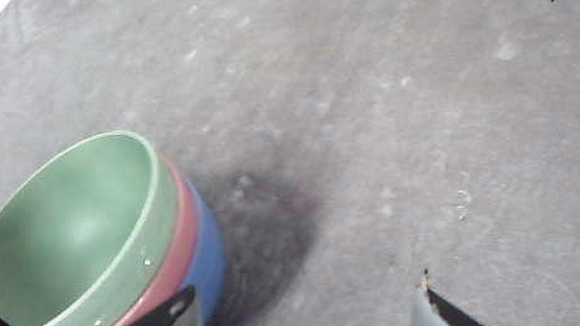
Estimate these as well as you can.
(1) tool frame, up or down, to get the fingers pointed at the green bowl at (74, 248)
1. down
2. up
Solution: 1.
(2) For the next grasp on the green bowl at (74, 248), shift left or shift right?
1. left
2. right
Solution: 1.
